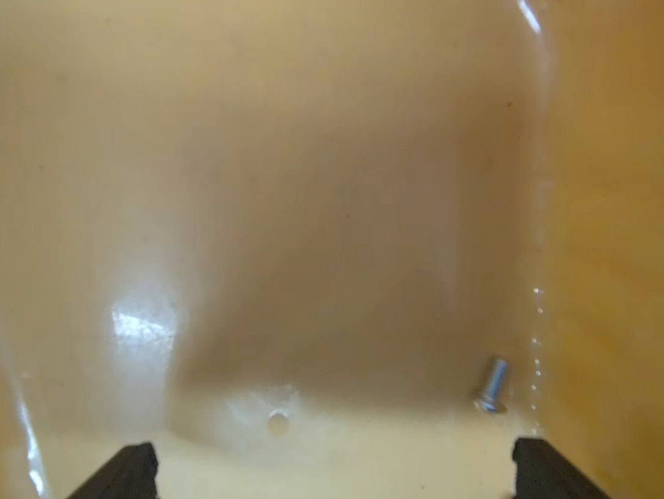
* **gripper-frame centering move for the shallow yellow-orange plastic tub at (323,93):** 0.2 centimetres left, then 7.2 centimetres up.
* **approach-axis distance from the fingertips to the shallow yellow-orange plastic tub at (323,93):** 3.6 centimetres.
